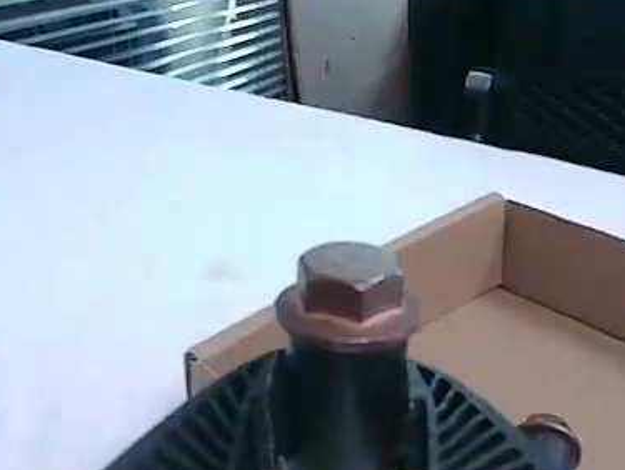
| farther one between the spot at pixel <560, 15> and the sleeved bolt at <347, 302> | spot at pixel <560, 15> |
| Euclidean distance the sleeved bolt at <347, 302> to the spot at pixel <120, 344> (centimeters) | 18.5 |
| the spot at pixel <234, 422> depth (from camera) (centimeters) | 10.9 |
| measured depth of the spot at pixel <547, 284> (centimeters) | 28.5 |
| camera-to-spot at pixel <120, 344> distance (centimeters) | 27.6 |
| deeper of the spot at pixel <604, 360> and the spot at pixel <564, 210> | spot at pixel <564, 210> |
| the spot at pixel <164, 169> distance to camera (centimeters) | 40.9 |
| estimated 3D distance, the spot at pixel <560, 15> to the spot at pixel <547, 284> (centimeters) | 51.3 |
